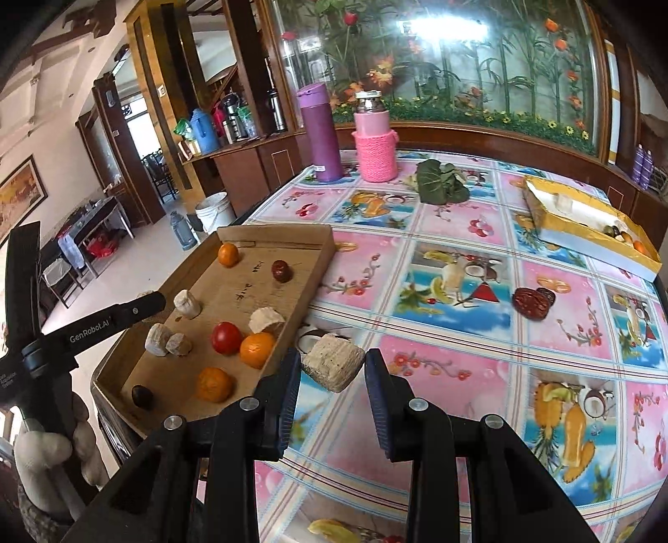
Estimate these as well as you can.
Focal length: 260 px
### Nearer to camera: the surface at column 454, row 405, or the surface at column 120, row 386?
The surface at column 454, row 405, by the look of it.

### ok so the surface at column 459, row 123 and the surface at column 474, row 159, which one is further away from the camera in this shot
It would be the surface at column 459, row 123.

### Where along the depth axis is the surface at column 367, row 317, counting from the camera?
Approximately 251 mm.

